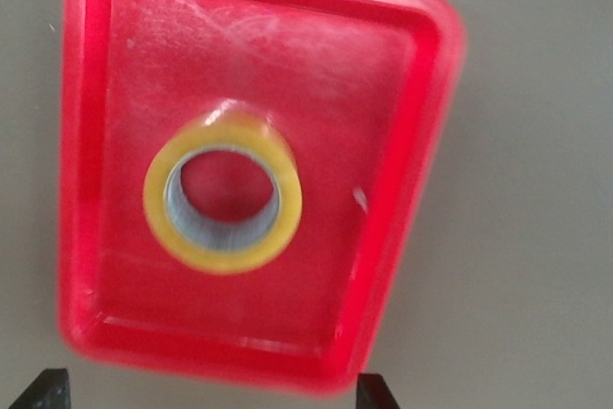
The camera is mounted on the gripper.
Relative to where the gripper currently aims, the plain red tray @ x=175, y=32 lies four centimetres to the left and sixteen centimetres up.
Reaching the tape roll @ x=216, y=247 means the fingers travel one centimetre to the left, zero centimetres up and twenty-one centimetres forward.
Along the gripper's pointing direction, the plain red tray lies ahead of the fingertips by twenty-one centimetres.
